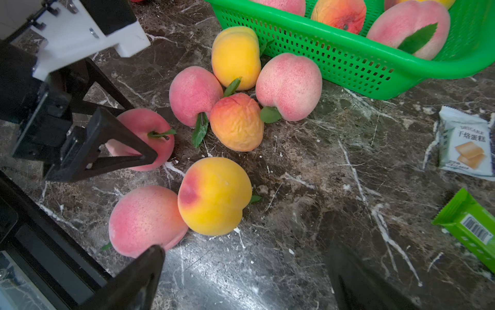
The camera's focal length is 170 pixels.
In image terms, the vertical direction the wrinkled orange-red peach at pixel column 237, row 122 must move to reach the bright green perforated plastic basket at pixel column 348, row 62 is up.
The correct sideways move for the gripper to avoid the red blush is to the right.
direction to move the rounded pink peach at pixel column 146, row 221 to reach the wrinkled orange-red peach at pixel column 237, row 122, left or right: right
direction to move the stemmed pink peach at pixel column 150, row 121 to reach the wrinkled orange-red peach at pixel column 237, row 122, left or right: right
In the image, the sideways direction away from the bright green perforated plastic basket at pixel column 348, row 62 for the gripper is left.
